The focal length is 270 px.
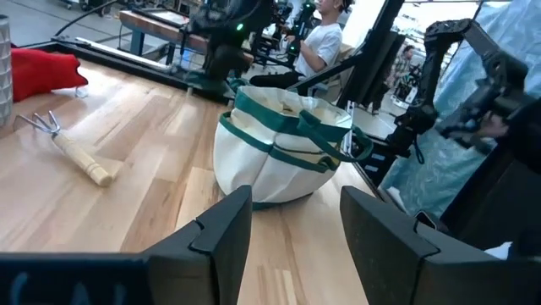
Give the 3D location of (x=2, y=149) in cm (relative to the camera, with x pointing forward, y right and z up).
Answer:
(31.9, -31.7, 0.7)

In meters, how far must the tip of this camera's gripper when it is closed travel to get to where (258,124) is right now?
0.222

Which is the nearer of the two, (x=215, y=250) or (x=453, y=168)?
(x=215, y=250)

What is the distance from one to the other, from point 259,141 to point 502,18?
2.226 metres

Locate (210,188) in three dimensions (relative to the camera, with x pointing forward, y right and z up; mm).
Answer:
(395, -89, -48)

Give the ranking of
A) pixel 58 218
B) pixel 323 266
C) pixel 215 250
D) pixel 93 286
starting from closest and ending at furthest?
1. pixel 93 286
2. pixel 215 250
3. pixel 58 218
4. pixel 323 266

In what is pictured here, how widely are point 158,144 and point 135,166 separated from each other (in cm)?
7.7

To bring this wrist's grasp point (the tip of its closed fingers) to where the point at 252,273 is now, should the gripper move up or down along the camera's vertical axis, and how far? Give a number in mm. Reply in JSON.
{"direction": "down", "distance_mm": 107}

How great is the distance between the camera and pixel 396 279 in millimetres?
68

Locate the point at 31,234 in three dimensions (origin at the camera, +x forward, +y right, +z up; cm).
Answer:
(24.5, -21.8, -7.1)

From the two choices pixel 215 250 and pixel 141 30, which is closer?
pixel 215 250

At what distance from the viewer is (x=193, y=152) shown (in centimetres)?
46.5

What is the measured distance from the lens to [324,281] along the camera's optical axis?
315 mm

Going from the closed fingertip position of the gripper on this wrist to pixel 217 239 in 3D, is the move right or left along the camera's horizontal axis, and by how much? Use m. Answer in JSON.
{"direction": "left", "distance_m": 0.023}

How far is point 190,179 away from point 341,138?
21.9 centimetres

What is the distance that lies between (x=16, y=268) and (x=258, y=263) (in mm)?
292

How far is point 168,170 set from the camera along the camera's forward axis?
1.303 ft

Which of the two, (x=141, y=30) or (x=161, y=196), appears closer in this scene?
(x=161, y=196)

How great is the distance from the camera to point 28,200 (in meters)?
0.273

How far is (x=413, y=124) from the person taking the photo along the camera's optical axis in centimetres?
84.0

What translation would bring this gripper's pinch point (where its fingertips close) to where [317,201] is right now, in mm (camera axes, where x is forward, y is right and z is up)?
(356, 67, -59)

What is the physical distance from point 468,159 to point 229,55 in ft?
7.343

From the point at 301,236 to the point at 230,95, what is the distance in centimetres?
47.6

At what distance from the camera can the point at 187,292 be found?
4.6 centimetres

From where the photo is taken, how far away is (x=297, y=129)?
12.37 inches

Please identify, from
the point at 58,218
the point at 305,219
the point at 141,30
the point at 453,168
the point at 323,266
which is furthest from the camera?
the point at 453,168

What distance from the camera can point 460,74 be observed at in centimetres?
215.3
